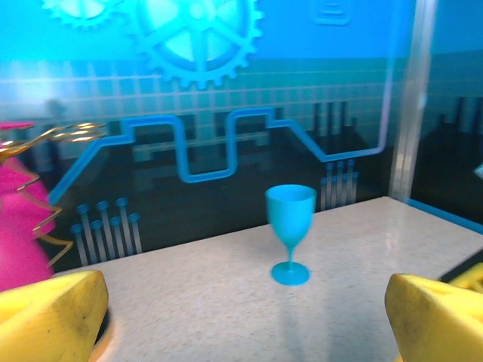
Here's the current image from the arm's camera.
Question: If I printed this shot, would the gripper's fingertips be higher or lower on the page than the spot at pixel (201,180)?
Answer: Lower.

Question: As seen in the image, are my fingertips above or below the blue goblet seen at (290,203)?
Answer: Below.

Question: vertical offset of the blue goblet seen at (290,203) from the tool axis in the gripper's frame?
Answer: 17.2 cm down.

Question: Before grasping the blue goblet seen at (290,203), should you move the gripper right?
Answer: Yes.

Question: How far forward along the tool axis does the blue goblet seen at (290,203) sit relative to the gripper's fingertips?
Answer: 33.5 cm.

